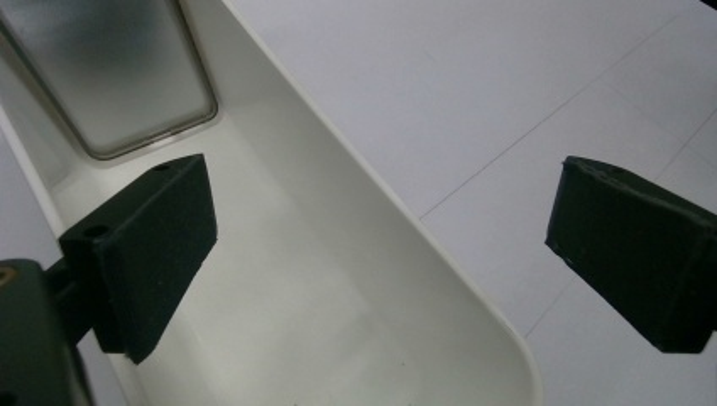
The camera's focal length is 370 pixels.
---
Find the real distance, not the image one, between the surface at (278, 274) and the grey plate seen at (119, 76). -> around 0.143 metres
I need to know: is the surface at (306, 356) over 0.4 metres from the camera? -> no
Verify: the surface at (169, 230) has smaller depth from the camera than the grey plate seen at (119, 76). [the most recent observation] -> yes
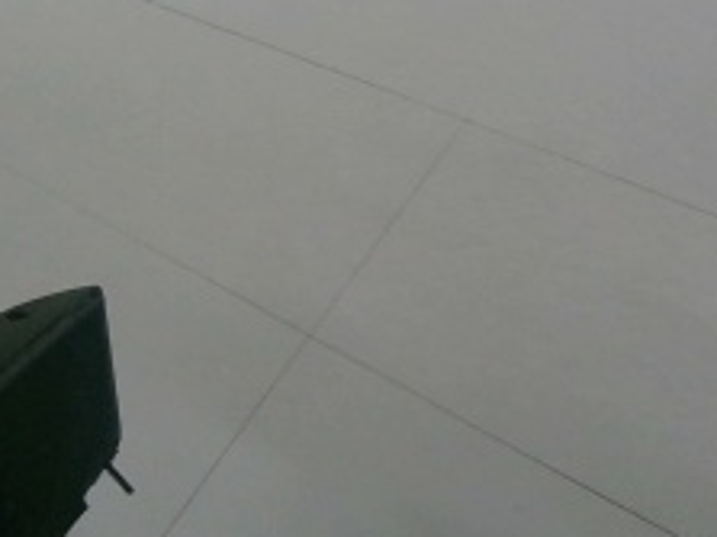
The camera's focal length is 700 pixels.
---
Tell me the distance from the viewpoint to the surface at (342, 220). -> around 0.223 metres
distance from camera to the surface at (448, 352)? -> around 0.195 metres
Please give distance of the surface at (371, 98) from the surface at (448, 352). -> around 0.102 metres
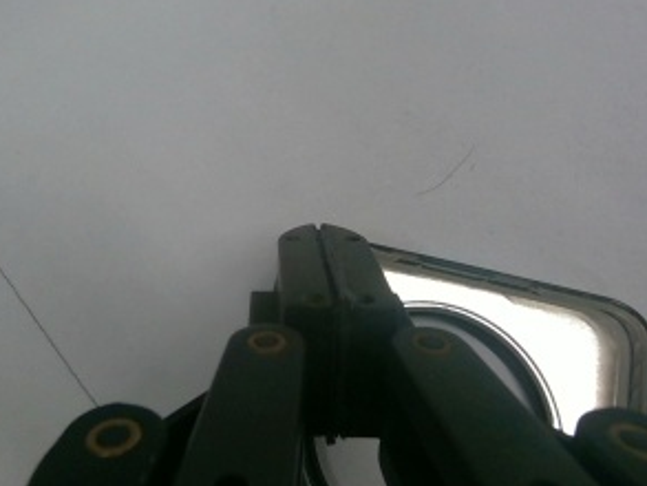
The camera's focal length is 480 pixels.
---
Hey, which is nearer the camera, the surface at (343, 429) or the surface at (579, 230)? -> the surface at (343, 429)
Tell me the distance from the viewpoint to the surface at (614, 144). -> around 0.132 metres
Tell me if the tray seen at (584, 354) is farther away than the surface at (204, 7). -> no
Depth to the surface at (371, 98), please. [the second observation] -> around 0.249 metres
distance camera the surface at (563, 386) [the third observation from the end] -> around 0.203 metres
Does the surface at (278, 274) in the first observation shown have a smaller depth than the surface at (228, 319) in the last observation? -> no
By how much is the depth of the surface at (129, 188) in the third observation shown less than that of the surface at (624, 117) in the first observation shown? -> 0.198 metres
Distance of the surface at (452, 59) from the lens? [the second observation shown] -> around 0.253 metres
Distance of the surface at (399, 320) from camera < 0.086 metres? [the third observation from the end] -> no
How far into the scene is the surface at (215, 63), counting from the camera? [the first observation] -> around 0.208 metres
